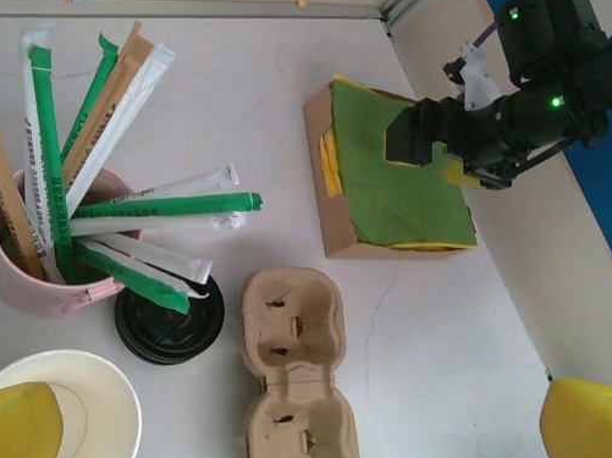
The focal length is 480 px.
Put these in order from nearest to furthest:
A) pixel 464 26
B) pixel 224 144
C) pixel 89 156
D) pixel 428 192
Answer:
pixel 89 156 < pixel 224 144 < pixel 428 192 < pixel 464 26

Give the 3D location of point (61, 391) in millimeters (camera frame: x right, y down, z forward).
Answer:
(-177, 118, 340)

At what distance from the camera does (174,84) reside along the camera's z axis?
526 millimetres

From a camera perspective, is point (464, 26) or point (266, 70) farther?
point (464, 26)

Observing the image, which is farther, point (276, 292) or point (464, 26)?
point (464, 26)

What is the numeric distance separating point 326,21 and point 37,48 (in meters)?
0.531

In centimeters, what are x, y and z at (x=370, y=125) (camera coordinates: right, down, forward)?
(7.9, -12.6, 58.7)

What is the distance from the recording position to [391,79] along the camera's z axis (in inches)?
29.47

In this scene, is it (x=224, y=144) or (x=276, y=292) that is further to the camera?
(x=224, y=144)

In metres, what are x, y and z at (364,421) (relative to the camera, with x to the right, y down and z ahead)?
(0.063, 0.208, 0.520)

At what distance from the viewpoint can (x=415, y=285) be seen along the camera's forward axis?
630 millimetres

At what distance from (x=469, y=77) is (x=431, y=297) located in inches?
11.10

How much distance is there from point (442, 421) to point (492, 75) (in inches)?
20.20

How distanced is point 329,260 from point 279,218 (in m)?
0.078

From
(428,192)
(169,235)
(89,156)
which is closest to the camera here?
(89,156)

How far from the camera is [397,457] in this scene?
1.732ft

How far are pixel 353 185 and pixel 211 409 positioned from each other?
28.0cm

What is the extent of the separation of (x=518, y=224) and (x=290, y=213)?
1.376 feet

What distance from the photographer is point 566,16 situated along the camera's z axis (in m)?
0.392

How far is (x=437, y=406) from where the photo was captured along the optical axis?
58.4cm

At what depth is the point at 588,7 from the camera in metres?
0.405

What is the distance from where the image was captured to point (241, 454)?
0.437 metres

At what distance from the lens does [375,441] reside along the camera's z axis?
0.518m
